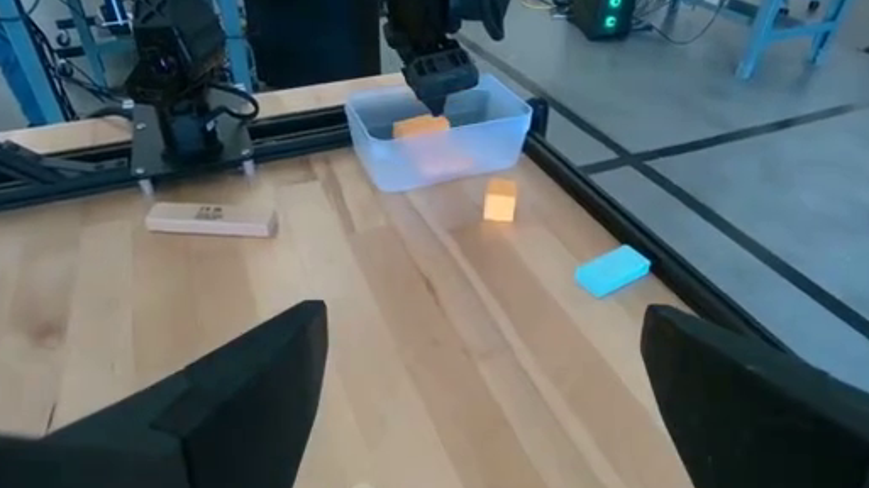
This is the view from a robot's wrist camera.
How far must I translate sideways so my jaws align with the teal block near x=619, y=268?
right 15.6 cm
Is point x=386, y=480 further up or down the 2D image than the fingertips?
down
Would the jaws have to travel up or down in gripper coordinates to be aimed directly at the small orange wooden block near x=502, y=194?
down
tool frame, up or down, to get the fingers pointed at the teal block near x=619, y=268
down
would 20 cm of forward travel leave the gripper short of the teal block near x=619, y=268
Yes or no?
yes
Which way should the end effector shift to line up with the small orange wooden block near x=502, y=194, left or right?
right
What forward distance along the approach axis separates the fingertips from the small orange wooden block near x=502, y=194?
42.9 cm
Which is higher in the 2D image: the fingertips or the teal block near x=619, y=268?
the teal block near x=619, y=268
